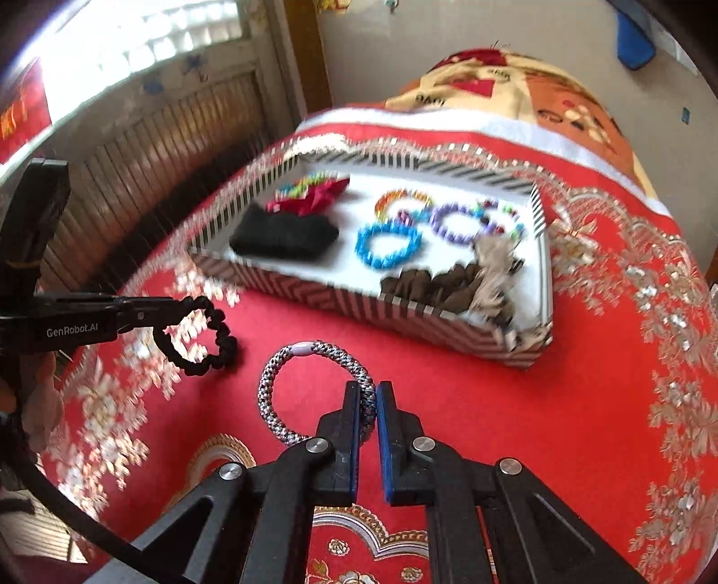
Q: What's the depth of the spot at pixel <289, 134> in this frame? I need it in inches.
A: That's 26.8in.
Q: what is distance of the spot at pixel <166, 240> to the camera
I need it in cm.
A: About 34.7cm from the camera.
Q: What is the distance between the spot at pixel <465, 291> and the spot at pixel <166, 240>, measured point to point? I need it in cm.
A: My estimate is 40.9cm.
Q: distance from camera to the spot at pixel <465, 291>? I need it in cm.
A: It's roughly 18.3cm from the lens.
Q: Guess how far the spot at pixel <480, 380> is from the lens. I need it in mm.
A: Close to 163mm.
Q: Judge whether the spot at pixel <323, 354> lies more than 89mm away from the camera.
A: yes
